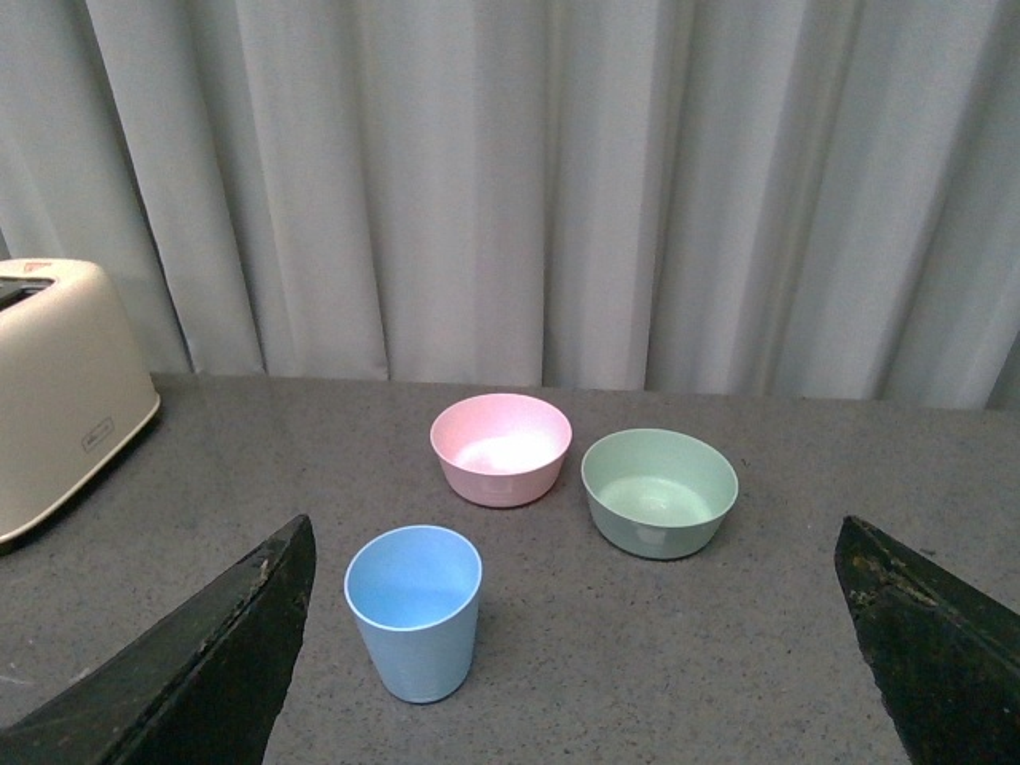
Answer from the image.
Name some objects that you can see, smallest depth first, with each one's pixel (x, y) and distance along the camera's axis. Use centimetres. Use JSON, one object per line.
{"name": "blue cup", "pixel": [411, 593], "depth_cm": 40.3}
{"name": "cream toaster", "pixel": [75, 383], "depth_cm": 52.3}
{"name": "green bowl", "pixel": [652, 493], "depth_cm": 53.3}
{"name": "pink bowl", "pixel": [496, 450], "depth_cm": 58.8}
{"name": "gray curtain", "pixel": [788, 198], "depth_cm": 60.5}

